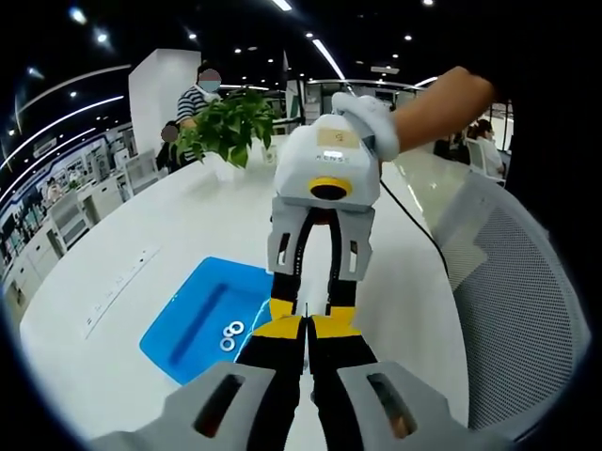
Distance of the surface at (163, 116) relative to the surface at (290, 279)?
Approximately 3468 millimetres
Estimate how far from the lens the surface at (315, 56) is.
Approximately 3609 millimetres
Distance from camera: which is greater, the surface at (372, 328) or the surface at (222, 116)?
The surface at (222, 116)
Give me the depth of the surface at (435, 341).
Approximately 175 millimetres
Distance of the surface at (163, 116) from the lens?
Approximately 2159 millimetres
